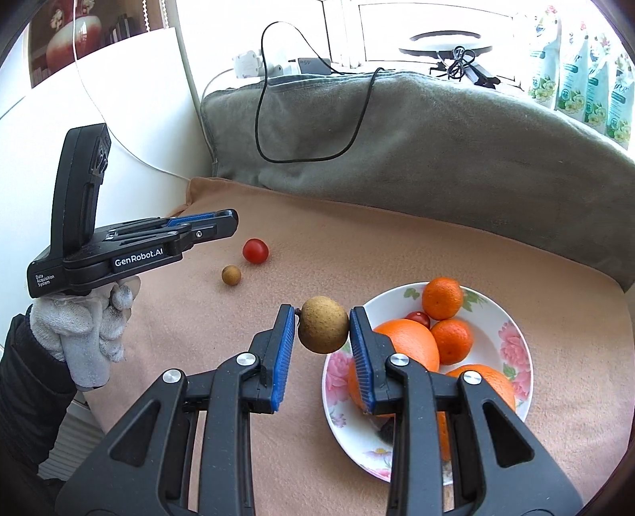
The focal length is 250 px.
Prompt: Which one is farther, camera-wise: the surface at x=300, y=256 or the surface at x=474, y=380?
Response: the surface at x=300, y=256

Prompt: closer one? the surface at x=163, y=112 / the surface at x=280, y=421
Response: the surface at x=280, y=421

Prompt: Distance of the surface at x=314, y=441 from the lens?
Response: around 15.8 cm

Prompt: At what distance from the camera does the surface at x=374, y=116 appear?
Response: around 24.7 cm

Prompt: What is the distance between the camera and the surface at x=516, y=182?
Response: around 20.0 cm

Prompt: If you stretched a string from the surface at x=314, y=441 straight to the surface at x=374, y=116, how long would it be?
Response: around 33.2 cm

